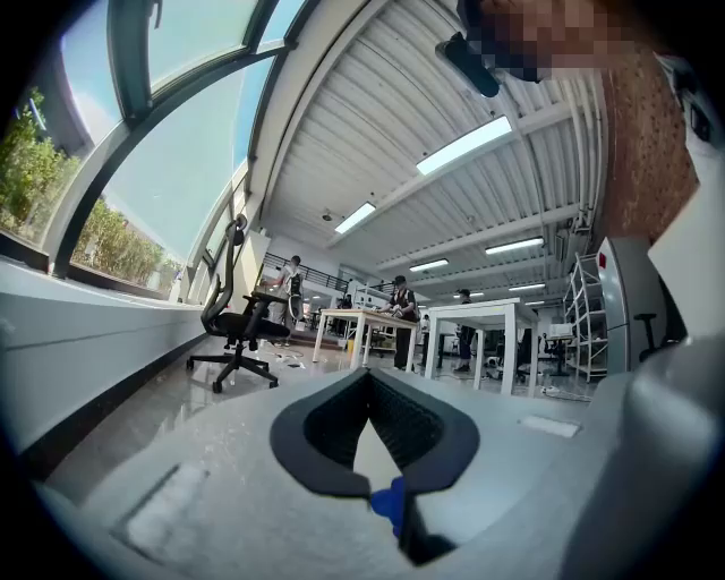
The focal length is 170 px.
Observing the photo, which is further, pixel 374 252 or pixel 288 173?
pixel 374 252

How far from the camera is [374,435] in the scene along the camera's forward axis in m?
0.692

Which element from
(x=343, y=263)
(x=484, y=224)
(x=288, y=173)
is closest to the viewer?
(x=288, y=173)

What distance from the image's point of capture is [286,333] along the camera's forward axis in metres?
1.081

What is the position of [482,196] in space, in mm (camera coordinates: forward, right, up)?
(2316, 1903, 1447)

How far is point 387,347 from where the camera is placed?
4.616 meters

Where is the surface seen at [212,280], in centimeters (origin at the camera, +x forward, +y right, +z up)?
(213.0, -235.0, 6.9)

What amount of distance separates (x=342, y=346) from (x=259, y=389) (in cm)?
349.0

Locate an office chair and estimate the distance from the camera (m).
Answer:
(239, 323), 0.891 m

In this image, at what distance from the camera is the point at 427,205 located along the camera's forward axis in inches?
111.06

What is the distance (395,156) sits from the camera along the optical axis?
2031 mm

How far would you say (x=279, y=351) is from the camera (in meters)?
2.269

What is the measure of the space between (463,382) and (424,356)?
1508 mm

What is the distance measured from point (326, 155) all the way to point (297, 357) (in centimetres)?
294.3

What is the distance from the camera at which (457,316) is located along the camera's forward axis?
37.32 inches

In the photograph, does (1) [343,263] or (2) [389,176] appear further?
(1) [343,263]

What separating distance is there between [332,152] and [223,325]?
98.86 inches

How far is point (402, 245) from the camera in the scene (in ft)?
14.090
